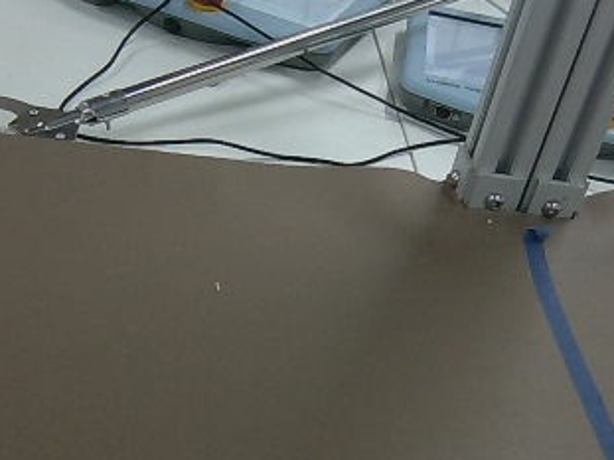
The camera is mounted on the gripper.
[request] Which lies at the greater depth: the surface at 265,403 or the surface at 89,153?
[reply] the surface at 89,153
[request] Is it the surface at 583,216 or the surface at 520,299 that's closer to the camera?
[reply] the surface at 520,299
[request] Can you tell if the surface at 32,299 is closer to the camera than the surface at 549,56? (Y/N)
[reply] Y
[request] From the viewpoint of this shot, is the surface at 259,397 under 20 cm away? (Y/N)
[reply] N
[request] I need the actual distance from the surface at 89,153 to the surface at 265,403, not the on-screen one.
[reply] roughly 19.0 cm
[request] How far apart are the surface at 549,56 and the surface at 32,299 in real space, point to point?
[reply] roughly 26.5 cm
